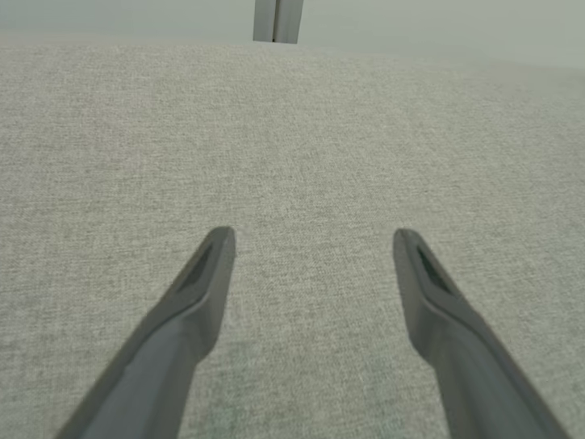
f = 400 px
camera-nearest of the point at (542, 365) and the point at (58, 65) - the point at (542, 365)
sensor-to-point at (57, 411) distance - 11 centimeters
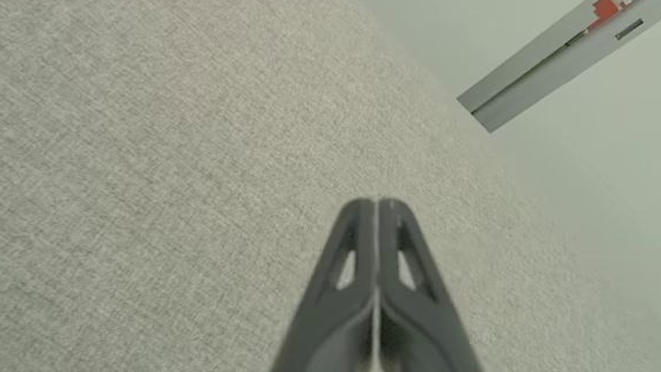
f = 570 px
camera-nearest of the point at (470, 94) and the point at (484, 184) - the point at (484, 184)
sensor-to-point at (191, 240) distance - 20 centimeters
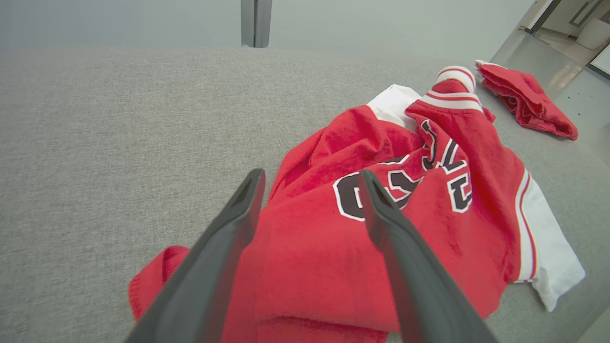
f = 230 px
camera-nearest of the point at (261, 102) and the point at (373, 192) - the point at (373, 192)
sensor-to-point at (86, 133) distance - 19 centimeters
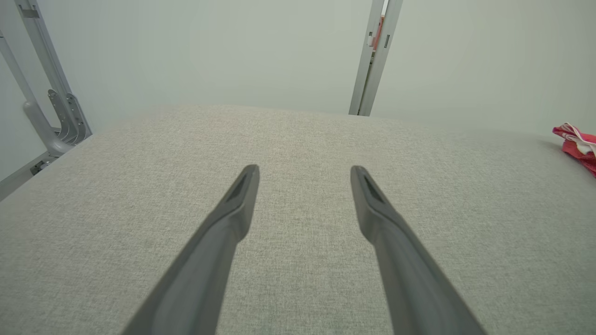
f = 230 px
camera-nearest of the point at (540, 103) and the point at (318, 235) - the point at (318, 235)
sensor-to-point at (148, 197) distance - 24 centimeters
